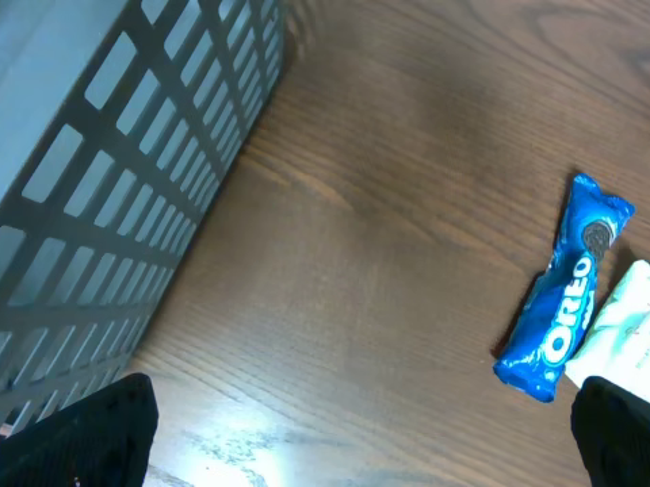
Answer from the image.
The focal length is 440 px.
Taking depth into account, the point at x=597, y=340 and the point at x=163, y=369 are 0.352 m apart.
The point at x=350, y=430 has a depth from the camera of 0.353 m.
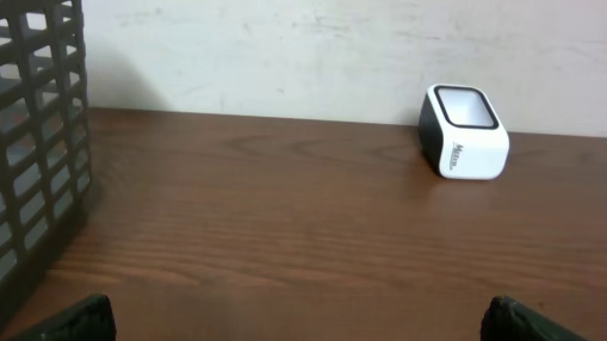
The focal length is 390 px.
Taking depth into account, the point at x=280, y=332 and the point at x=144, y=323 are 0.099 m apart.
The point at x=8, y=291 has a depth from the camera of 0.260 m.
